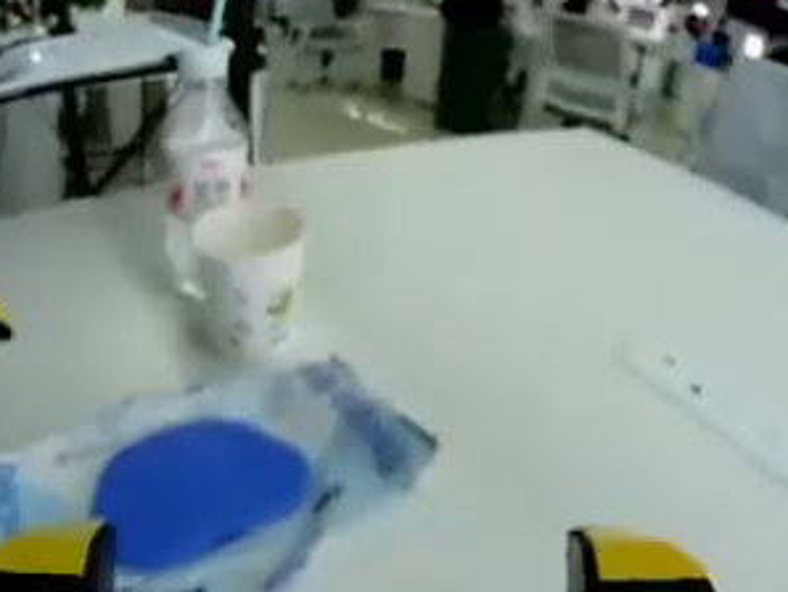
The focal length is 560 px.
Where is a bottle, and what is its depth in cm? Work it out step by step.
Position in the image: (204, 133)
Edges: (167, 166), (247, 166)
Size in the image = 247 - 167 = 80 px
Physical size: about 5.2 cm
Depth = focal length * physical size / size in the image = 560 * 5.2 / 80 = 36.4 cm
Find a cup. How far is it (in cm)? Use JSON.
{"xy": [239, 289], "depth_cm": 30.6}
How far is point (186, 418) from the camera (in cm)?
28.9
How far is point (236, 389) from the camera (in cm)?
31.0
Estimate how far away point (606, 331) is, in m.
0.39
